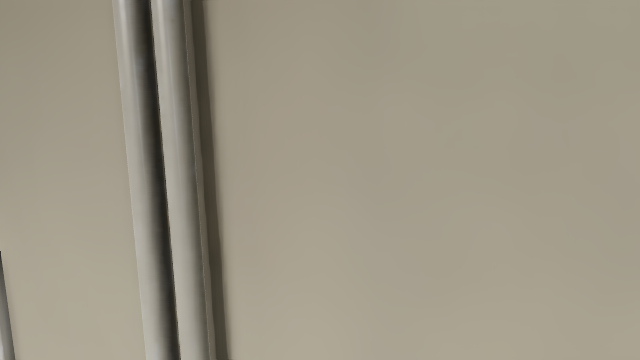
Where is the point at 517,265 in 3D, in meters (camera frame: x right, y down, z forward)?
(0.076, 0.033, 0.197)

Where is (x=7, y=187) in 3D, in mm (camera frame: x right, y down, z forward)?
(-354, 9, 581)

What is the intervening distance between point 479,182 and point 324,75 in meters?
0.09

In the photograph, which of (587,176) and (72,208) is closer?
(587,176)

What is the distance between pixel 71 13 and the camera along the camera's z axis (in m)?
0.42

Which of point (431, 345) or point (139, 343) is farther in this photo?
point (139, 343)

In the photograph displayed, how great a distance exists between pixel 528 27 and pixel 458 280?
10.3 cm

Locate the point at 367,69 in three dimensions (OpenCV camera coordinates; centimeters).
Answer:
(2.1, -5.0, 23.1)

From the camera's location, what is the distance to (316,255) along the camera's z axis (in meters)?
0.27

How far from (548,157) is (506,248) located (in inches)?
1.53

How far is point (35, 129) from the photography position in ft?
1.65

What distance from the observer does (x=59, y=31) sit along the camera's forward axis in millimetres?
436

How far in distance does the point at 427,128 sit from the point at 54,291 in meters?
0.47

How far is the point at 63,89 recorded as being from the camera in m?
0.45

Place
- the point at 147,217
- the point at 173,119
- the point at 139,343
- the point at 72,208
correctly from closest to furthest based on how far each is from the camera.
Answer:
1. the point at 173,119
2. the point at 147,217
3. the point at 139,343
4. the point at 72,208

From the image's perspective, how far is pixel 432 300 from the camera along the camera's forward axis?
0.738ft

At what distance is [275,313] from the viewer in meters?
0.30

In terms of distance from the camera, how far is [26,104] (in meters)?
0.51

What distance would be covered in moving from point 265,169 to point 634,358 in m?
0.19

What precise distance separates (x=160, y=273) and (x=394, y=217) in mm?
177

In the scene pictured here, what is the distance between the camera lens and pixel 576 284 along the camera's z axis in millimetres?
184

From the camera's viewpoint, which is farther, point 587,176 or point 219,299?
point 219,299

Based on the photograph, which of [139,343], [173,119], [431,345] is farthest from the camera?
[139,343]
